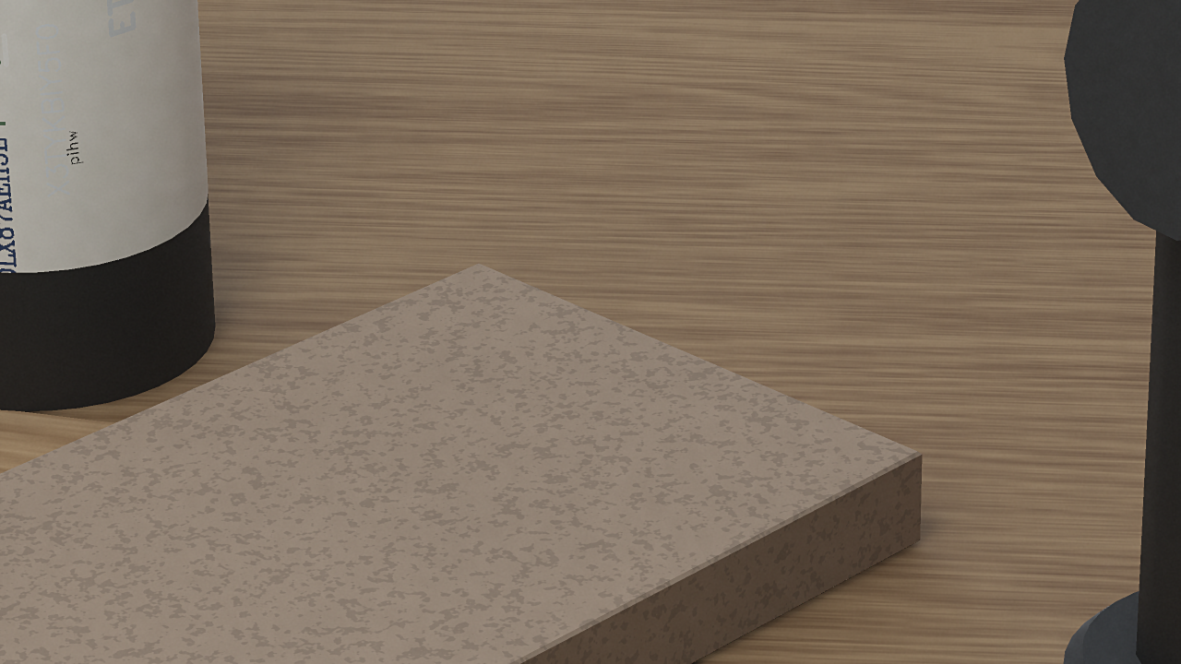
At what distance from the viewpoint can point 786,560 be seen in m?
1.065

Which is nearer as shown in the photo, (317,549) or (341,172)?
(317,549)

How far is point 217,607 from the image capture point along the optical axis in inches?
40.49

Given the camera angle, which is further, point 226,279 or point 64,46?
point 226,279

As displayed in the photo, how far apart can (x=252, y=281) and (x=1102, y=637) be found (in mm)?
330

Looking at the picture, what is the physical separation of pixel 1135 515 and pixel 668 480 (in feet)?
0.398

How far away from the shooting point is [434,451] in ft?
3.591

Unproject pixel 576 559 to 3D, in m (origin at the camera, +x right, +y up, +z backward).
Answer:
(-0.003, -0.053, -1.046)

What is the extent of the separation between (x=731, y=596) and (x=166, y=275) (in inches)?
7.90

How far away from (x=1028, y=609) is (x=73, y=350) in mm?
261

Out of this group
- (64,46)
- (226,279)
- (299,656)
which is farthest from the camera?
(226,279)

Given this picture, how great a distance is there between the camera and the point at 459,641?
101.3cm

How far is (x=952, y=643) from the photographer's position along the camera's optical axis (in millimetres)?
1060

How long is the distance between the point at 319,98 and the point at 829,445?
0.307 meters

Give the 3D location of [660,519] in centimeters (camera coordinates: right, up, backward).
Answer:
(1.6, -4.4, -106.3)

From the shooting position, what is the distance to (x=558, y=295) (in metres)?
1.229

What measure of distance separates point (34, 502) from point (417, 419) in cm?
9.8

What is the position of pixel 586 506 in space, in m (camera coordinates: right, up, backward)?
(-0.001, -0.041, -1.069)

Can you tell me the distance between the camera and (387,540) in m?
1.055

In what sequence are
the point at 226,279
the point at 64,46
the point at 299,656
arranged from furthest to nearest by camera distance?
the point at 226,279, the point at 64,46, the point at 299,656

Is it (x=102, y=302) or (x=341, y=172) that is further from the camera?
(x=341, y=172)

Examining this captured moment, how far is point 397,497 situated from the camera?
1074 mm

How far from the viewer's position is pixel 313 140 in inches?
52.08
